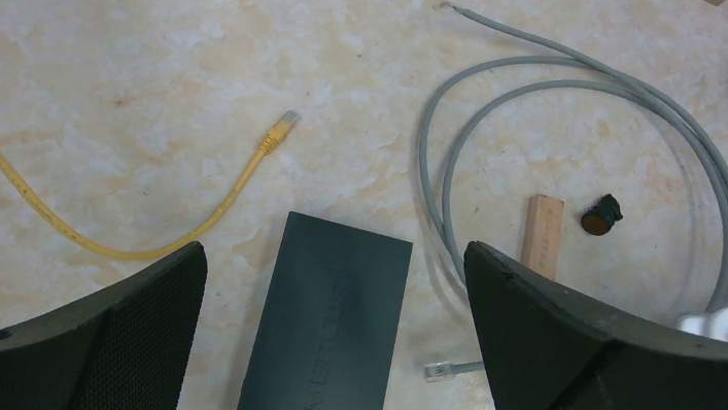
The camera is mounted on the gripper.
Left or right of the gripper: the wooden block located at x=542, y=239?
right
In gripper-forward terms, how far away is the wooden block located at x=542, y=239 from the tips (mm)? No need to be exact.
135
